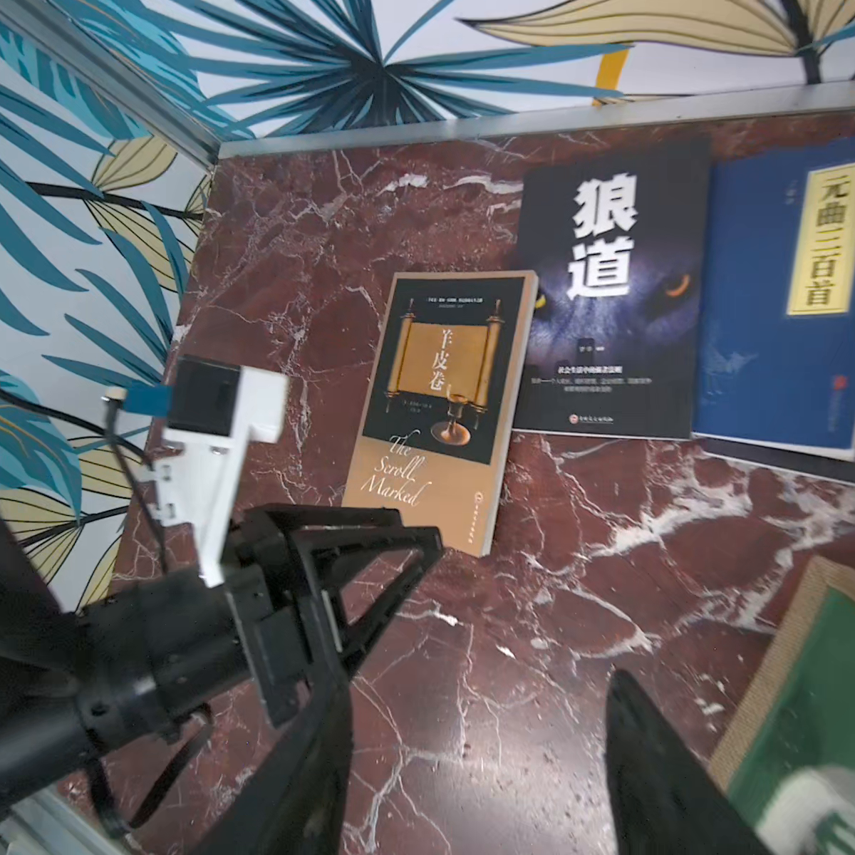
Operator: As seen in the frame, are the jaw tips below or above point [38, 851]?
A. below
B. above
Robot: B.
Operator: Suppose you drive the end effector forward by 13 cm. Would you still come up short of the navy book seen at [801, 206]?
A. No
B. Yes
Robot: B.
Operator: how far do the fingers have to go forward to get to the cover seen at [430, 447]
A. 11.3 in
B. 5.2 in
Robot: A.
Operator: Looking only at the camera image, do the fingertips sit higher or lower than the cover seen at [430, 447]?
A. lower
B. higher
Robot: A.
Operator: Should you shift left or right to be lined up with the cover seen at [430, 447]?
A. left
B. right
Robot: A.
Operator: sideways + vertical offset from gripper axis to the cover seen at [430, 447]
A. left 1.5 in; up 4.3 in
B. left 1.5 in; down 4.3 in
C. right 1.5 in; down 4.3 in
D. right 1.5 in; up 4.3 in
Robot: B.
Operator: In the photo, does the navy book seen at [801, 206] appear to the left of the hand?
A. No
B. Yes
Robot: A.
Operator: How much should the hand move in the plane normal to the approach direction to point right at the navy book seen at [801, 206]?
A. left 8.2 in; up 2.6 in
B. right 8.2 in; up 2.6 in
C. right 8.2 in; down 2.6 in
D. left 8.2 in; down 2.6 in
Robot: B.
